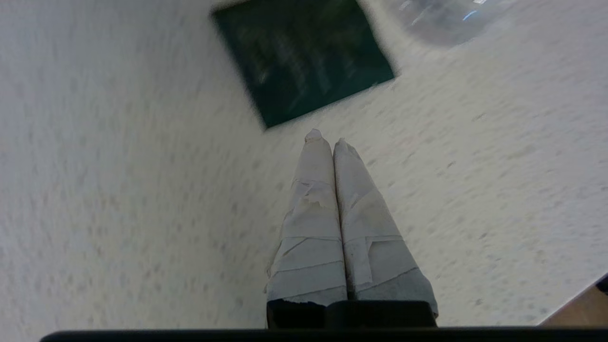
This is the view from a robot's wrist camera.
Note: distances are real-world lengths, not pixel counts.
The distance separating the spot at pixel (x=38, y=92) and the spot at pixel (x=164, y=189) is roughly 8cm.
The Euclidean distance from the spot at pixel (x=108, y=217) to the spot at pixel (x=414, y=153) measures 17cm.
Taking depth into account, the spot at pixel (x=48, y=305) and the spot at pixel (x=582, y=77) are 34cm apart.
The scene depth at the spot at pixel (x=108, y=217) is 16cm.
The range from the camera to the spot at pixel (x=414, y=153) is 18cm.
